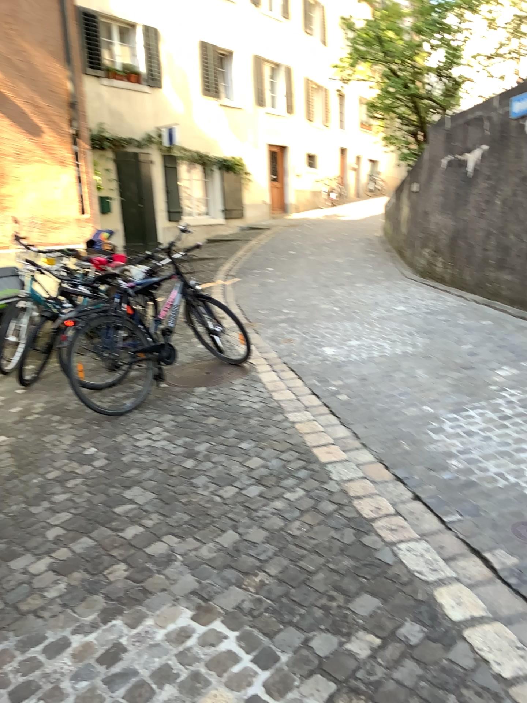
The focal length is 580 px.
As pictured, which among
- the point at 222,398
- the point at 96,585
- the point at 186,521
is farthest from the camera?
the point at 222,398

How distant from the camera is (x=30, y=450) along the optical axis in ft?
12.0

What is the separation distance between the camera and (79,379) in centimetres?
394

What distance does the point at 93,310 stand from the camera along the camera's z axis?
4.14 meters

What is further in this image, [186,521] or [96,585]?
[186,521]

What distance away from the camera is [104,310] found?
13.6ft

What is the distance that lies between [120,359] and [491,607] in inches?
115

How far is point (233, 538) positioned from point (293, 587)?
0.42 metres

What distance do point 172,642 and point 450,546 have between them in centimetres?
111

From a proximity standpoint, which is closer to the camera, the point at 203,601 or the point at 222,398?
the point at 203,601

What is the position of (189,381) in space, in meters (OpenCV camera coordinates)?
(-0.59, 0.25, 4.61)

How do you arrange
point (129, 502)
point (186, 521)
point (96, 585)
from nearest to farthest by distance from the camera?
point (96, 585)
point (186, 521)
point (129, 502)

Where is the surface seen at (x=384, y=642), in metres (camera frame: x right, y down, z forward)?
(0.37, 0.91, 1.81)

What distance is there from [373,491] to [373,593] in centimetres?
72

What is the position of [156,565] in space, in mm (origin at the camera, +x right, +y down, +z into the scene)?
(-430, 861, 2328)

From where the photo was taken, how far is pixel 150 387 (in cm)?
448

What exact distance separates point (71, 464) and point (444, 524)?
2095mm

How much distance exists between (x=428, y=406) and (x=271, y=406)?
1.02 m

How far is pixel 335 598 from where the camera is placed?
2.02m

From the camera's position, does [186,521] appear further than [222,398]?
No

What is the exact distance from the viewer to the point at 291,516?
2.56m

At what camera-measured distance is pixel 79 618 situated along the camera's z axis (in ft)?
6.86

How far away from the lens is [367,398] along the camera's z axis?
3.99m
